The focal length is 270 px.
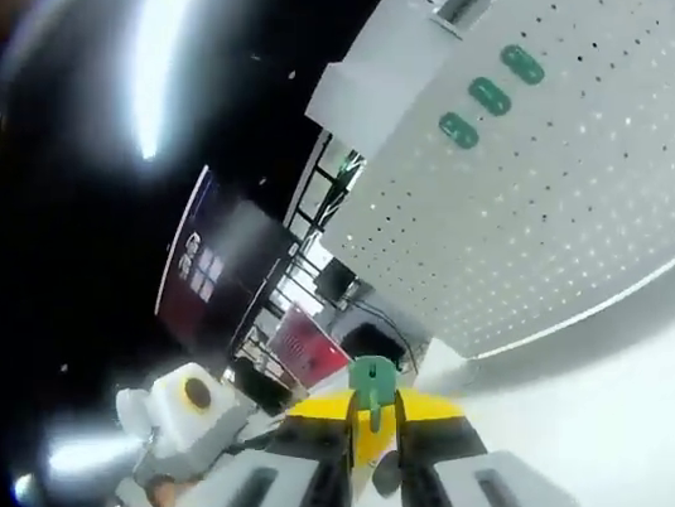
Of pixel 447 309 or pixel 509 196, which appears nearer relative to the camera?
pixel 509 196

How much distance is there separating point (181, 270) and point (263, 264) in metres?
0.318

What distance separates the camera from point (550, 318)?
292 millimetres

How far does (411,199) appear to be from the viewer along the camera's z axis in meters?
0.317

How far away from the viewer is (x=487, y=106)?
0.659 feet

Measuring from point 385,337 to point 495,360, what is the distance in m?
2.180

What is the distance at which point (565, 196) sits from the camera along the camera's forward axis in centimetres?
20.0

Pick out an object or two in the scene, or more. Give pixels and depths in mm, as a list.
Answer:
- pegboard plate [583,196]: 186 mm

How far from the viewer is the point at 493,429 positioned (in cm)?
27.4

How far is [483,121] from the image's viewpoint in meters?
0.213

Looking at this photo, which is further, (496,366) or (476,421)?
(496,366)

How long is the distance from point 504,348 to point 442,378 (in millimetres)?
164

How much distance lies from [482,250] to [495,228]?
0.037 meters

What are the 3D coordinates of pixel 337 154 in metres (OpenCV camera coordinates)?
(-0.027, -1.499, 3.854)

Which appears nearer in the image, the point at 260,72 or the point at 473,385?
the point at 473,385

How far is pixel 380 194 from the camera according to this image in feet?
1.107

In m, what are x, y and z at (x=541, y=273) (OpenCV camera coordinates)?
(0.258, 0.023, 0.266)

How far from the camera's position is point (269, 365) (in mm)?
4292
